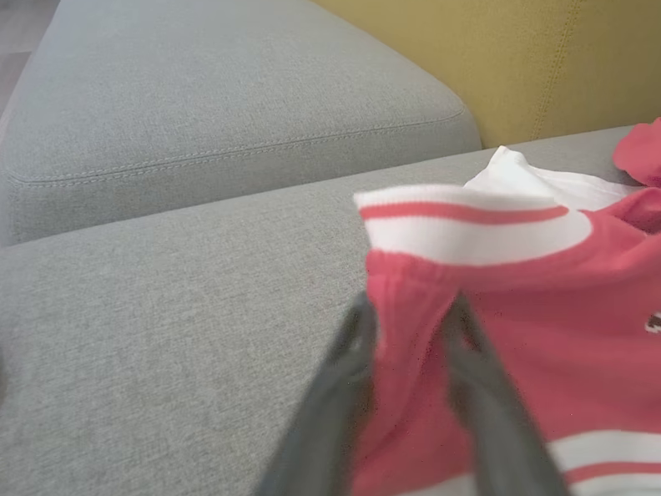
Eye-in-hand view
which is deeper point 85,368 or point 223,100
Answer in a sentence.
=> Between point 85,368 and point 223,100, the greater distance from the camera belongs to point 223,100.
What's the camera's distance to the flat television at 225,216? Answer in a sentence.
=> This photo doesn't show any flat television.
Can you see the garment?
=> yes
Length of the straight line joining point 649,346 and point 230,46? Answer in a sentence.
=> The real-world distance between point 649,346 and point 230,46 is approximately 609 mm.
